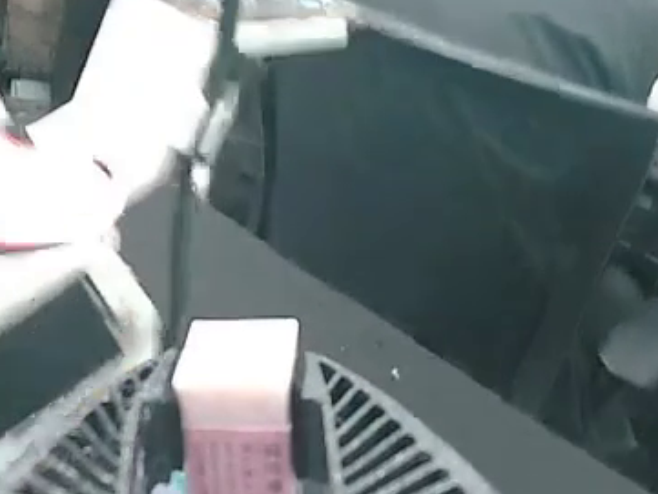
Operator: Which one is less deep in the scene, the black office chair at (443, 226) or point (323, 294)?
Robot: point (323, 294)
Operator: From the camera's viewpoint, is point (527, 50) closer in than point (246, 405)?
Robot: nope
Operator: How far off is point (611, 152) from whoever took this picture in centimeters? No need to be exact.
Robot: 69cm
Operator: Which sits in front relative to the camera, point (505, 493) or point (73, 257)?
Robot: point (73, 257)
